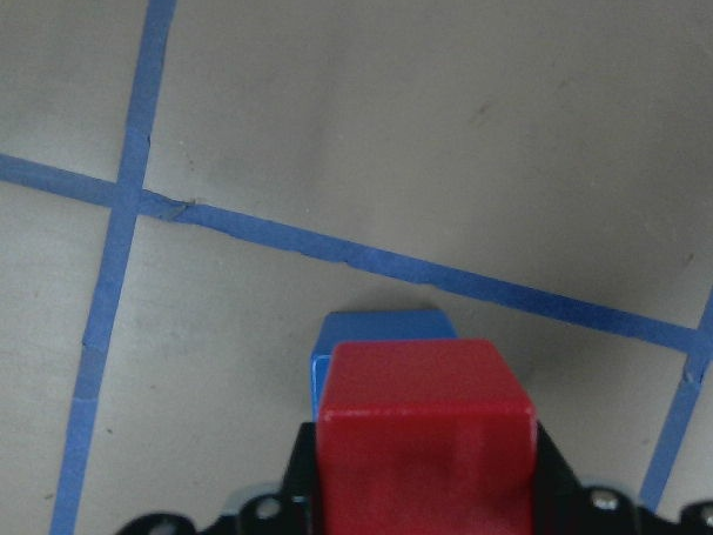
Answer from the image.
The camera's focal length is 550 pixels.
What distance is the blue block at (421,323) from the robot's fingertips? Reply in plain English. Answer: Looks like 5.2 cm.
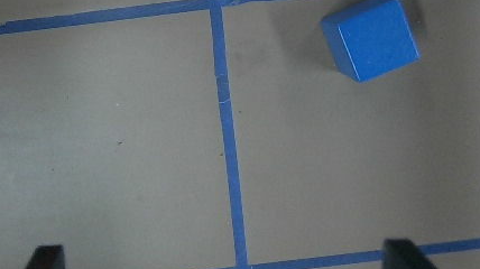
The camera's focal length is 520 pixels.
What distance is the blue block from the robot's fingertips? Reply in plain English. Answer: Looks like 26.9 cm.
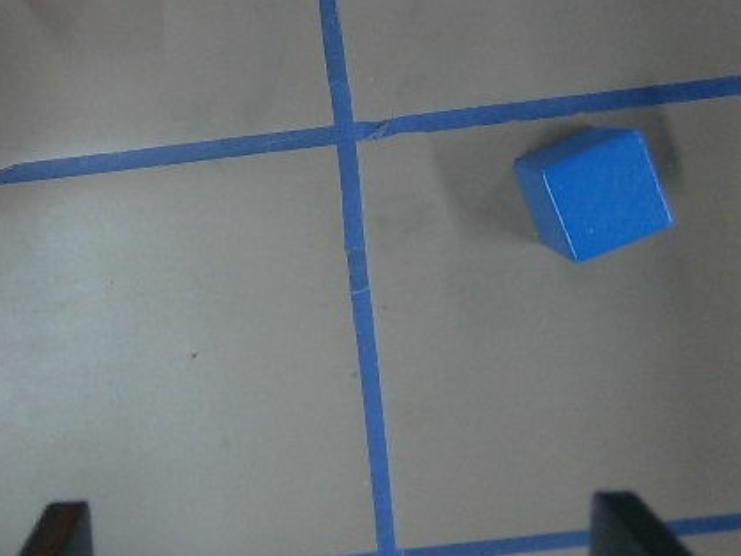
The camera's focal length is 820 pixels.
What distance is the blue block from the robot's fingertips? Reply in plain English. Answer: Looks like 26.6 cm.
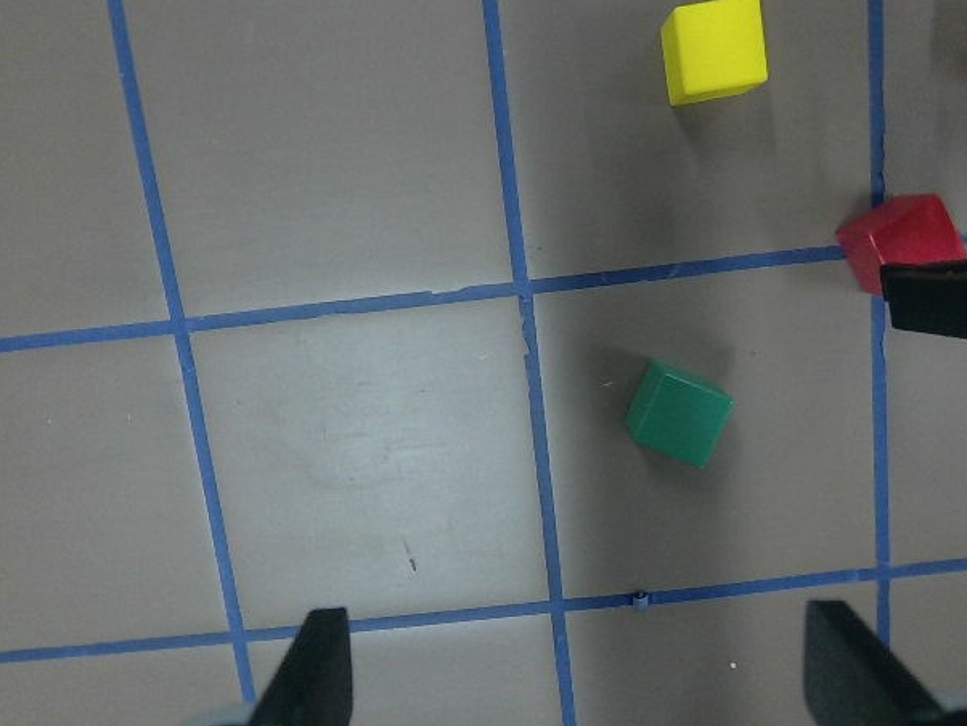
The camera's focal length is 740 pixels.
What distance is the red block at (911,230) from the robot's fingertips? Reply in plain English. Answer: Looks like 38.9 cm.
